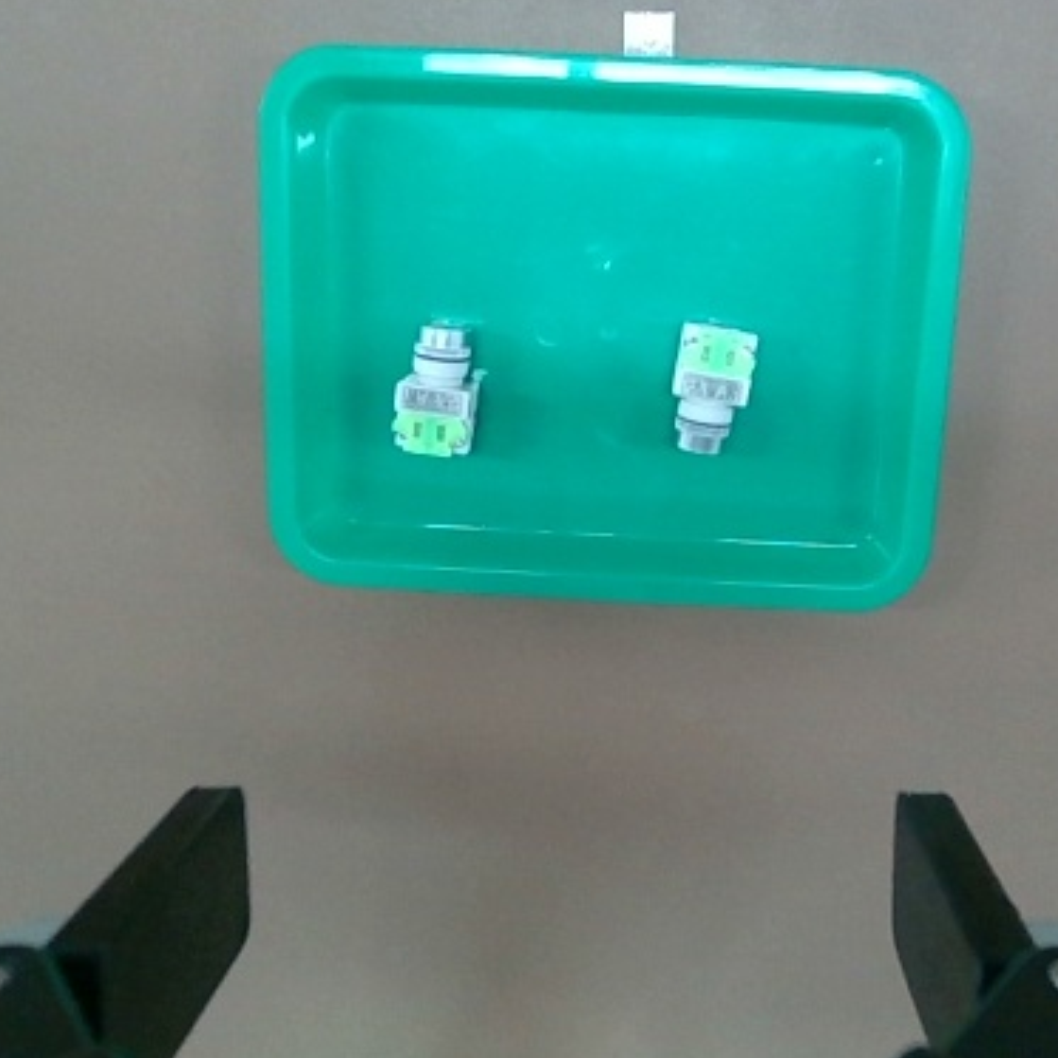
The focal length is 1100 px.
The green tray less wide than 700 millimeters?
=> yep
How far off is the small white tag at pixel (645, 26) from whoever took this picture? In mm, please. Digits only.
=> 530
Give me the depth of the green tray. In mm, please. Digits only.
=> 548
